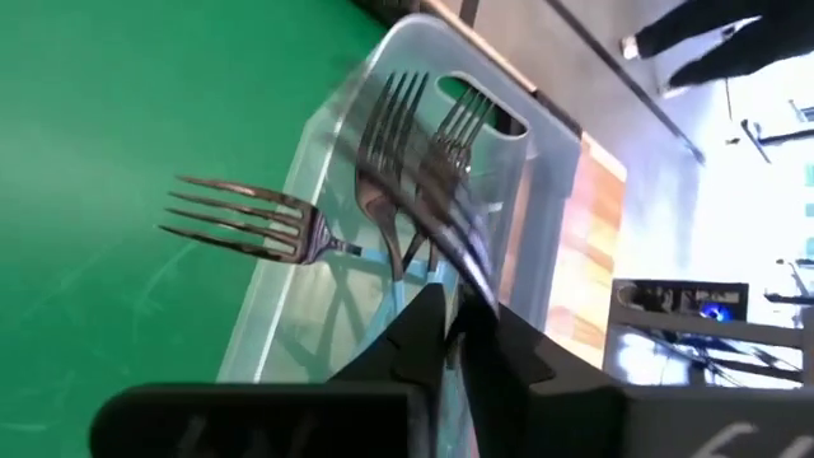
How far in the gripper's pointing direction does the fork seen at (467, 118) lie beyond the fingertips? roughly 110 mm
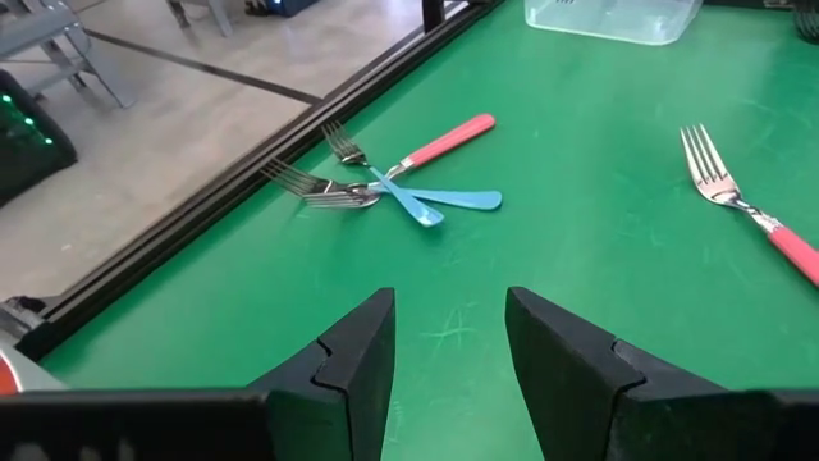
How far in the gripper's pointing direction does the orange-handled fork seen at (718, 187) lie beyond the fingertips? roughly 201 mm
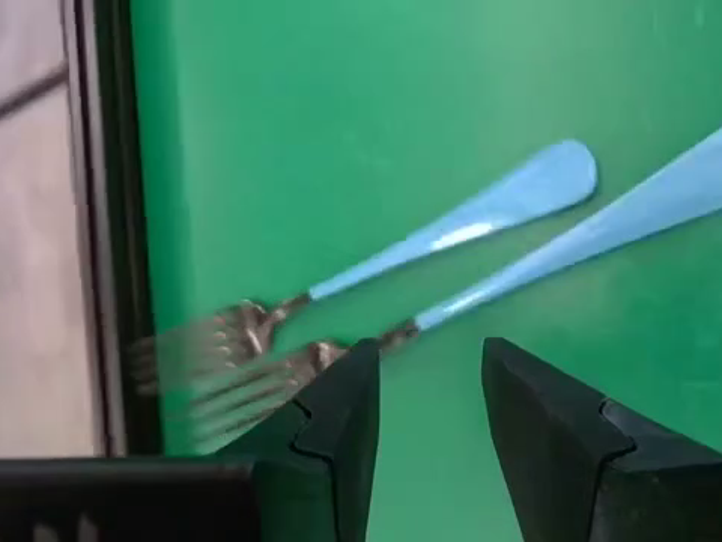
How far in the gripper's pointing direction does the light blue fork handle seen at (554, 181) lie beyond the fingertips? roughly 34 mm
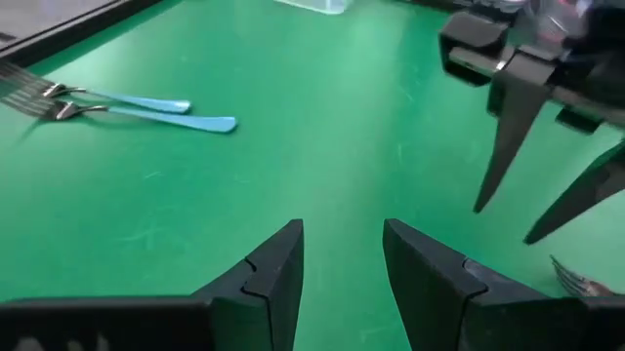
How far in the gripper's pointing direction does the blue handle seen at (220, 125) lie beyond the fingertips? roughly 188 mm
